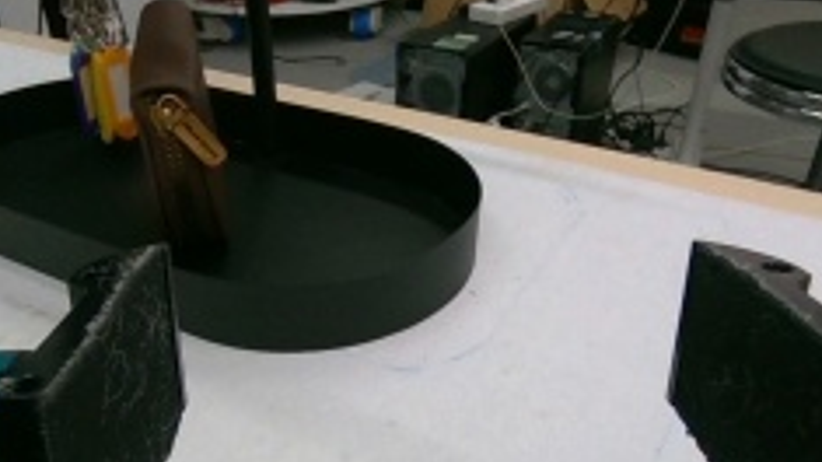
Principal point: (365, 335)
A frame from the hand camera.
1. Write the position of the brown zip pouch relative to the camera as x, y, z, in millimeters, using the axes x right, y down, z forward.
(-71, -71, 295)
